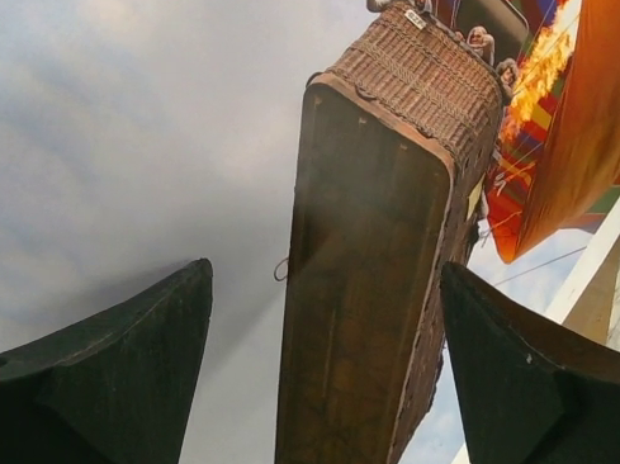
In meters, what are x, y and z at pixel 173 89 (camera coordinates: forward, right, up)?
(0.141, -0.038, 0.040)

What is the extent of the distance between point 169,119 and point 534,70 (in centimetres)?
15.7

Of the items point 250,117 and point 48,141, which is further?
point 250,117

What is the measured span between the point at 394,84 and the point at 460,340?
9.6cm

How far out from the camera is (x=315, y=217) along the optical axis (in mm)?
171

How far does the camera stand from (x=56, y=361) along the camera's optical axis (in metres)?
0.080

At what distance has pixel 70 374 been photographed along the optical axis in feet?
0.251

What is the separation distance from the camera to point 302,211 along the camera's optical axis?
0.169 m

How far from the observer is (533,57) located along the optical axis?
20.4 centimetres

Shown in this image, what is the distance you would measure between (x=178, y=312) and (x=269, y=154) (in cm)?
6.0

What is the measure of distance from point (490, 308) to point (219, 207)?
0.286 ft

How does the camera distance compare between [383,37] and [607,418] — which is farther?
[383,37]

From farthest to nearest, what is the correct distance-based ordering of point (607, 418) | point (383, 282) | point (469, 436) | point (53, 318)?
point (383, 282), point (53, 318), point (469, 436), point (607, 418)

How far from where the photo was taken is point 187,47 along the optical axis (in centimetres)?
14.0

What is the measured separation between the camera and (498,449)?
0.305ft

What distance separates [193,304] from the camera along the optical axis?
133mm

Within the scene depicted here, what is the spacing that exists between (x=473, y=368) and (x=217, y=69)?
0.106 meters

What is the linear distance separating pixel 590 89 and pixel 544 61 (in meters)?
0.039

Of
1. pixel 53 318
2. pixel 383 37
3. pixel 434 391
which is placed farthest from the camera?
pixel 434 391

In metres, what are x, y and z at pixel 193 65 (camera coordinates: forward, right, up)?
(0.142, -0.033, 0.047)

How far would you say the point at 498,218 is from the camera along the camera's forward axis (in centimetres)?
21.7

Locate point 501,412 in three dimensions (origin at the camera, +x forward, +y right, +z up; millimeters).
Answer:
(91, 35, -33)

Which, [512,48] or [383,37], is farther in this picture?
[512,48]
